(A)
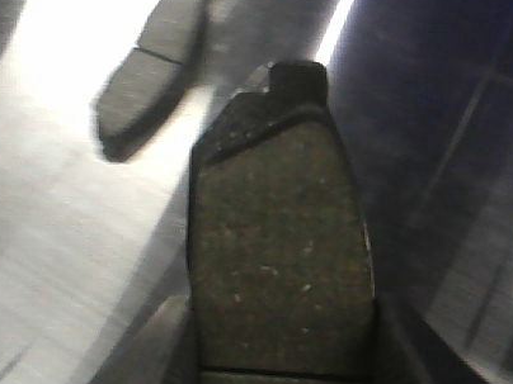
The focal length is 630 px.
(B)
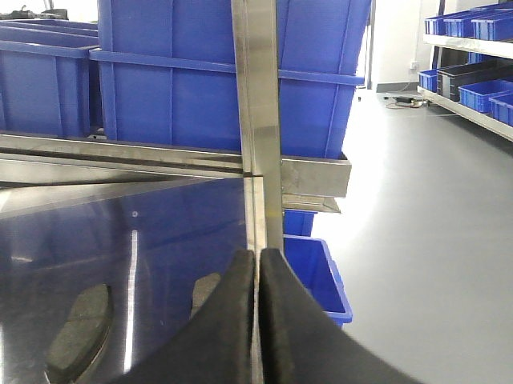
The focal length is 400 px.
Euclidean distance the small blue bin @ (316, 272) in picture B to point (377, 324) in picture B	42.1 cm
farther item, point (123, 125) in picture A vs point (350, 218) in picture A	point (123, 125) in picture A
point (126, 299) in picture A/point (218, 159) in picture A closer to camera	point (218, 159) in picture A
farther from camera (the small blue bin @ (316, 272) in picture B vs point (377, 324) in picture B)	point (377, 324) in picture B
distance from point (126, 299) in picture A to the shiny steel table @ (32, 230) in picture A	5.7 cm
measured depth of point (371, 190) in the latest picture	263.4 cm
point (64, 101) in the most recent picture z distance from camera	71.5 cm
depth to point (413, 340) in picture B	146.9 cm
